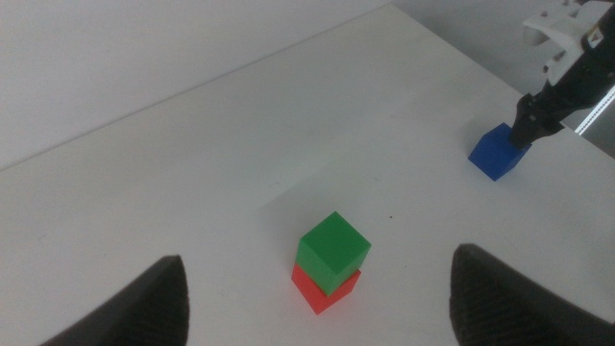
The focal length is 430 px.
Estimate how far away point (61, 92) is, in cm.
51.5
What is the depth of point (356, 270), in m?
0.44
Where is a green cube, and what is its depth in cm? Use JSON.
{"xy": [333, 248], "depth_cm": 40.2}
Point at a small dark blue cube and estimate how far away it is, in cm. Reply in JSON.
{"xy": [496, 157], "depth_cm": 60.2}
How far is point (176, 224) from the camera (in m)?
0.52
